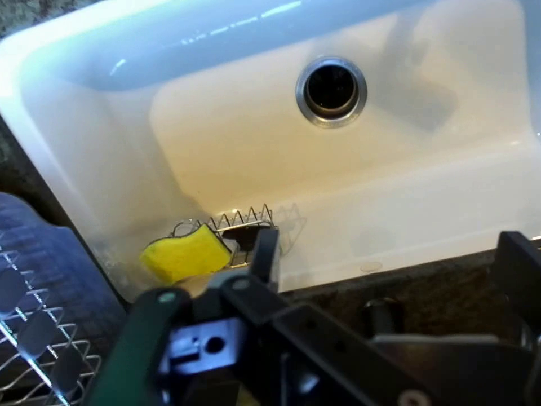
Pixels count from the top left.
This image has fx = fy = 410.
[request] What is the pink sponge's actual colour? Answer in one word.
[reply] Yellow
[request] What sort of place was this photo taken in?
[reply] At a kitchen sink
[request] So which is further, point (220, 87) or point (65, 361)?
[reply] point (220, 87)
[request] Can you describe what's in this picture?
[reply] A robot gripper is over the edge of a white sink with a round drain, near a yellow sponge in a wire holder, with part of a wire rack at the left.
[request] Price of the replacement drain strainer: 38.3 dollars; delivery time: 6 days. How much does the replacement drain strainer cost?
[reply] 38.3 dollars
